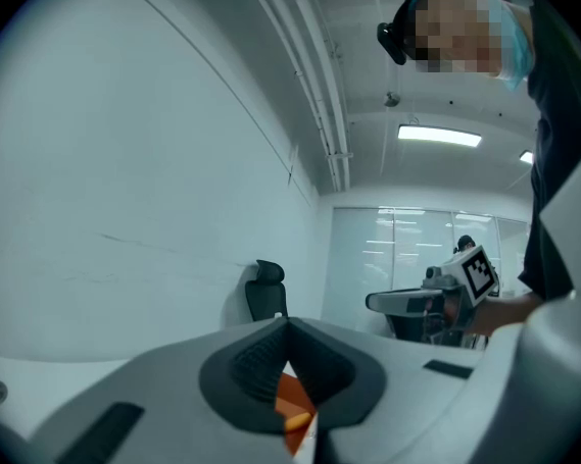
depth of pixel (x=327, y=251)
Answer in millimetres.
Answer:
Maybe 2654 millimetres.
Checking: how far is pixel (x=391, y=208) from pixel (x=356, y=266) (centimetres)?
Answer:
Just about 123.2 centimetres.
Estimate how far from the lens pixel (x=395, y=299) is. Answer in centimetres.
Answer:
About 17.0 centimetres.
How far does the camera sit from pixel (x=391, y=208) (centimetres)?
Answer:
Roughly 248.3 centimetres.
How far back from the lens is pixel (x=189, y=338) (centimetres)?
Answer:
Its depth is about 61.5 centimetres.
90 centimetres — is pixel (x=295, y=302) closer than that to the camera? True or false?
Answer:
false
